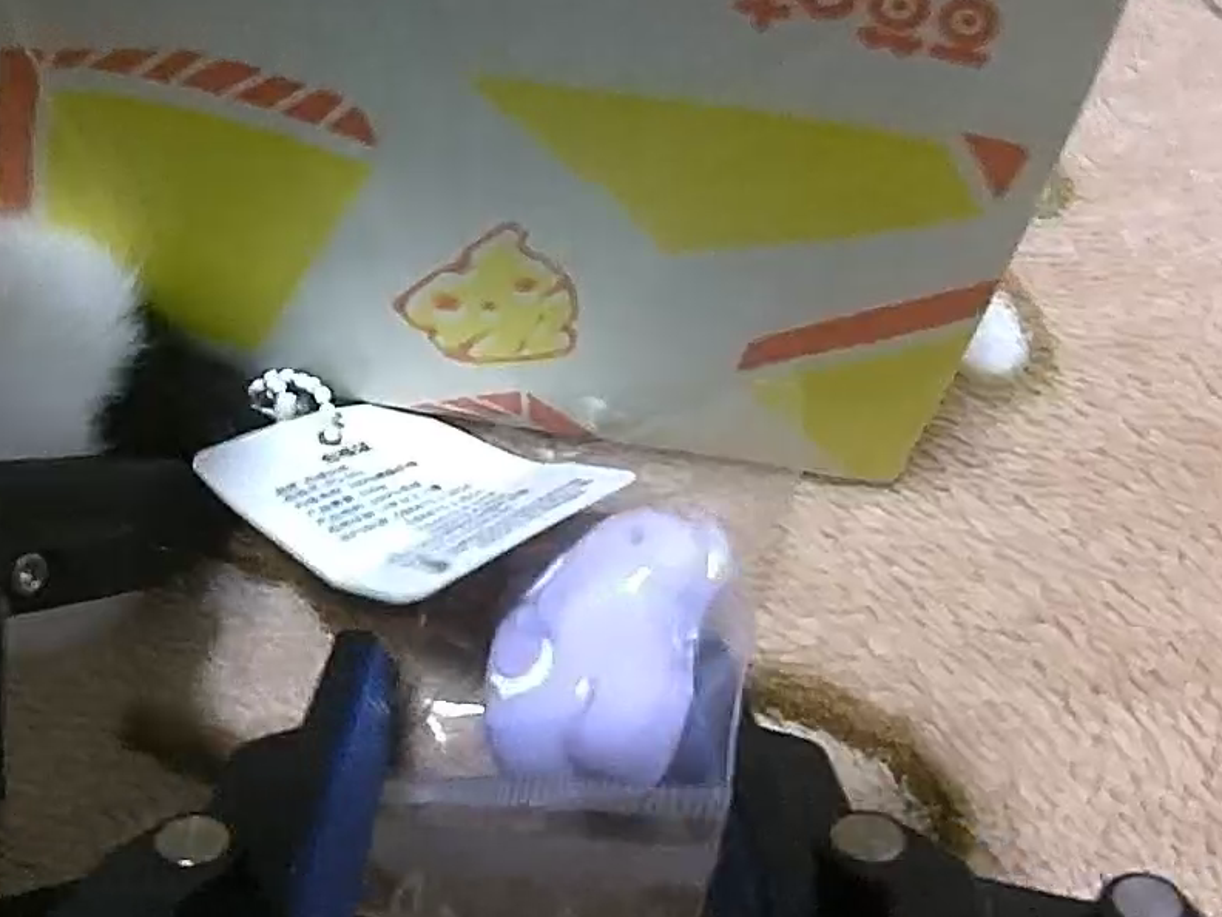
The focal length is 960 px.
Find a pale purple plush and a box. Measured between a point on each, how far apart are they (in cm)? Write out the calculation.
Pale purple plush: pixel (588, 690), depth ≈ 10.4 cm
Box: pixel (622, 43), depth ≈ 8.3 cm
Difference in the image plane ≈ 6.5 cm
Depth difference = 10.4 − 8.3 = 2.1 cm
Distance = √(difference in the image plane² + depth difference²) = √(6.5² + 2.1²) = 6.8 cm
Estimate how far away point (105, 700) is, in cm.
12.7
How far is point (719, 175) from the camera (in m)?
0.095
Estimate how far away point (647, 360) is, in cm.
12.4
